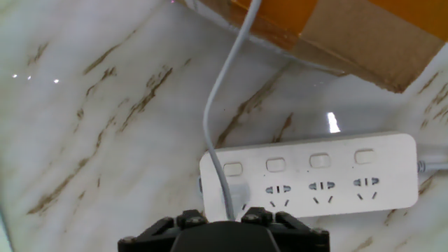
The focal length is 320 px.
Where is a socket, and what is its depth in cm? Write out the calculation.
Location: (357, 178)
Endpoints: (315, 140), (323, 214)
Span in pixels = √((323 - 315)² + (214 - 140)²) = 74 px
Real span ≈ 7.5 cm
Distance = focal length × real span / span in pixels = 320 × 7.5 / 74 = 32.4 cm
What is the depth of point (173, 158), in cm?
34.6
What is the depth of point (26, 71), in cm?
34.2
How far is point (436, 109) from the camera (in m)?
0.33
